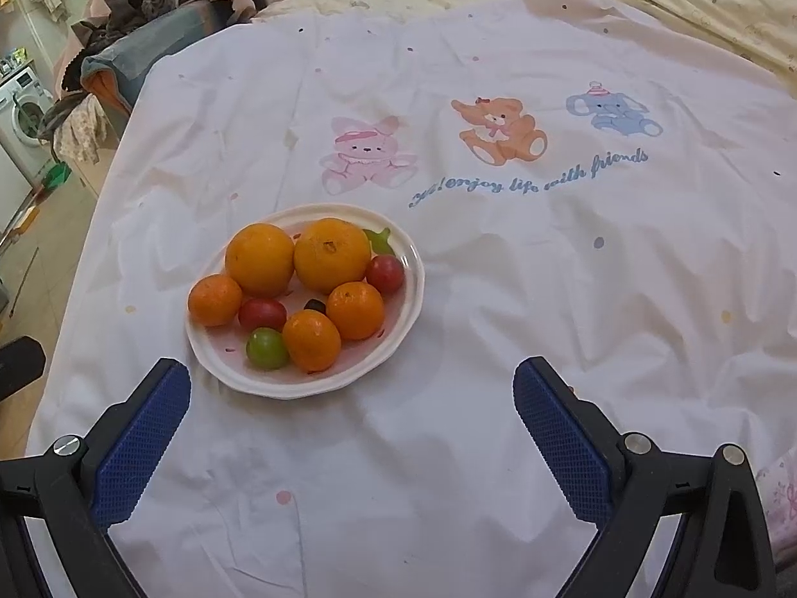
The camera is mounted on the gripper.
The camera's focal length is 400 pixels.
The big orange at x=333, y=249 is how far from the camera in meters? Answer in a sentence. In this image, the depth of the big orange at x=333, y=249 is roughly 0.304 m.
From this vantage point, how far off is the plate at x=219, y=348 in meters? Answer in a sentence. From where the picture was taken, the plate at x=219, y=348 is about 0.298 m away.
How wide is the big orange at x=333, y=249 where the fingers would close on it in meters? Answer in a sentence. The width of the big orange at x=333, y=249 is 0.062 m.
